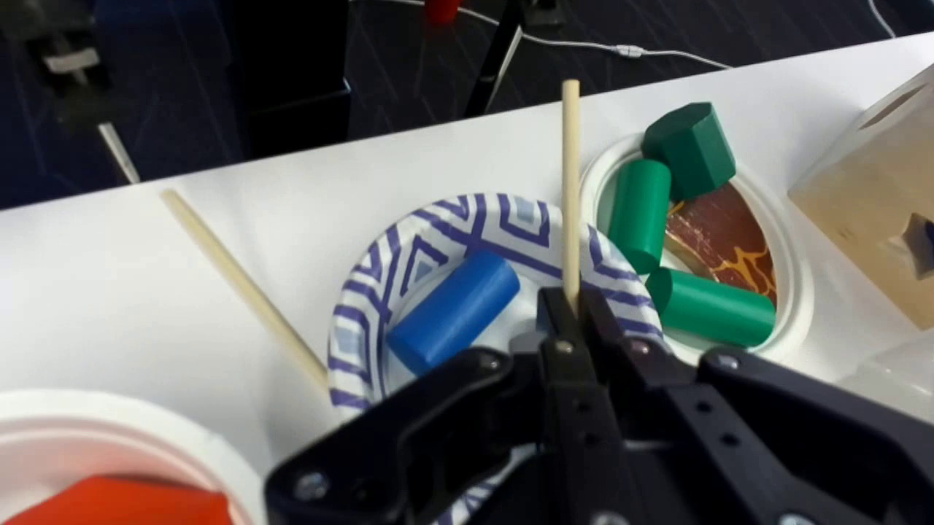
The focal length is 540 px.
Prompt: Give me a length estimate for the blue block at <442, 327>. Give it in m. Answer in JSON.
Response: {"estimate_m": 0.064}

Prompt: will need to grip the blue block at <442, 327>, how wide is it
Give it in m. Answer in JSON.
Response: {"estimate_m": 0.028}

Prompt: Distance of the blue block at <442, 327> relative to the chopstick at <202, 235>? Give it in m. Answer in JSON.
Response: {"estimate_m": 0.117}

